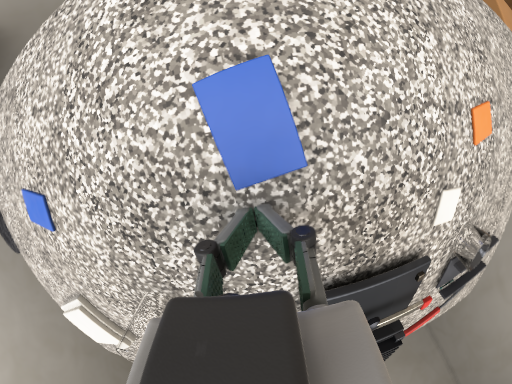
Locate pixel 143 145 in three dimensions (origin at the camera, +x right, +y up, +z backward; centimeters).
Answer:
(-9.3, 3.9, -13.9)

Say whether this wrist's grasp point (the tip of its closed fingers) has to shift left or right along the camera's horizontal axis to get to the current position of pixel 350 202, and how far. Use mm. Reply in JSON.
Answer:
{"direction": "right", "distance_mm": 85}

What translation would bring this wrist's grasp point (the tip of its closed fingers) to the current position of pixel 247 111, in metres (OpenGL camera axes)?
(-0.006, 0.082, 0.028)

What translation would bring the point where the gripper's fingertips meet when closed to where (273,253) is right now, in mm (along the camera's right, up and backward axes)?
(17, -34, -24)

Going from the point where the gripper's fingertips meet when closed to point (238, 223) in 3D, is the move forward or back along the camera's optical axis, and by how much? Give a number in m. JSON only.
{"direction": "back", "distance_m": 0.019}

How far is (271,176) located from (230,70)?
0.085 m

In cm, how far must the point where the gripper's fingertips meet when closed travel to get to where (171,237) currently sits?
8.6

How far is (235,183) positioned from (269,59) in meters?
0.097

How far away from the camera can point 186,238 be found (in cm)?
17.3

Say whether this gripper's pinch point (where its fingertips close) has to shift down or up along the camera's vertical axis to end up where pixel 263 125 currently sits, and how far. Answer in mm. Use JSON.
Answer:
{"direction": "up", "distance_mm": 73}

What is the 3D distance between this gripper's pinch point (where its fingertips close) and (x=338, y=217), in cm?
7.7

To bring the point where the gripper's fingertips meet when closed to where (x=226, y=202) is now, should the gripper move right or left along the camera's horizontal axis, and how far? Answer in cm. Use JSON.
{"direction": "left", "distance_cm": 2.4}

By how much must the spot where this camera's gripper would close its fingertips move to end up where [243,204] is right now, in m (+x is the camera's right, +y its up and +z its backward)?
(-0.010, 0.015, -0.003)

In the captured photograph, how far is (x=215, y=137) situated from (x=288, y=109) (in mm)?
57

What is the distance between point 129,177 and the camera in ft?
0.488

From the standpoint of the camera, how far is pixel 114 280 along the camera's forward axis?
206 mm

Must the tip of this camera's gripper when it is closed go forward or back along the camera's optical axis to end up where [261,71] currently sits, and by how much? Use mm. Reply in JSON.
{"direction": "back", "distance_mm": 39}

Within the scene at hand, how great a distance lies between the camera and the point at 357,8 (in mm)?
93

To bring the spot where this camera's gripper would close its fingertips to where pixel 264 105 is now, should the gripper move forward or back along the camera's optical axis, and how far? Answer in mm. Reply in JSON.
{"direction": "back", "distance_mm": 29}

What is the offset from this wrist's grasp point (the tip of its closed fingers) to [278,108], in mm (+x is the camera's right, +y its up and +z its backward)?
(16, 85, 28)
